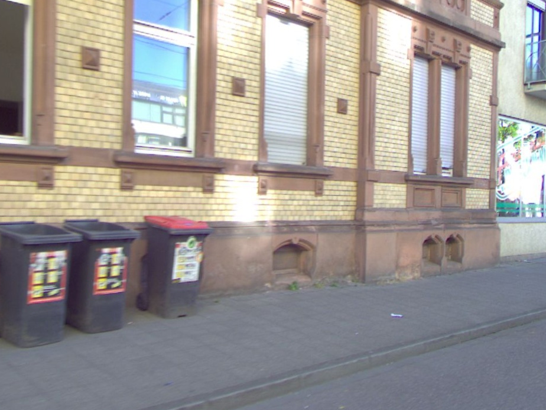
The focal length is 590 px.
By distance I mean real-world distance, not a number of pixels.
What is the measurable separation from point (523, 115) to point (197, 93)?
9698 millimetres

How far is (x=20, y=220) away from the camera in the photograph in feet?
17.8

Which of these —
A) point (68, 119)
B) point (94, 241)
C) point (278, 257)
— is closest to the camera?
point (94, 241)

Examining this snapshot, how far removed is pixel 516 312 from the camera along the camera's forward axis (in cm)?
820

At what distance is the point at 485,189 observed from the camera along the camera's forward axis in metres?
12.7

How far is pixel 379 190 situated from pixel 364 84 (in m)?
1.70

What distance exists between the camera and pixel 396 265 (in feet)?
33.3

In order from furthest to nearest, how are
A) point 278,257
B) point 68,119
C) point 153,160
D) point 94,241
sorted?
point 278,257 > point 153,160 > point 68,119 > point 94,241

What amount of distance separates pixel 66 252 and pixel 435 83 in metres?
8.35

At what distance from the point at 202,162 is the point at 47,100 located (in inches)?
83.1

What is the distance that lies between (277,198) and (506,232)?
7452 mm

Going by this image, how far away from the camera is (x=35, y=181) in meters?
5.89

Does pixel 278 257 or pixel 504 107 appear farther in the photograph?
pixel 504 107

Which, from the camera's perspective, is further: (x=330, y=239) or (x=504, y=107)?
(x=504, y=107)

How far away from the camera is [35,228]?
18.0ft

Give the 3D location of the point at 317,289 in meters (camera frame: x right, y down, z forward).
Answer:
(0.61, 1.15, 8.50)

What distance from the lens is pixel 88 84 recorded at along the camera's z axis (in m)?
6.30

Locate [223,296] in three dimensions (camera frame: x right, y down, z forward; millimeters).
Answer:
(-645, 1131, 7513)

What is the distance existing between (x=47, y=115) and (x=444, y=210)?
7.89 metres

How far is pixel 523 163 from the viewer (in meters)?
14.5

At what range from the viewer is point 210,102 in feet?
24.9

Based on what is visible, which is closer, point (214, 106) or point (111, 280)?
point (111, 280)

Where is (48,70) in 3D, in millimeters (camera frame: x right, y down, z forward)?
(-2367, -1357, 5954)
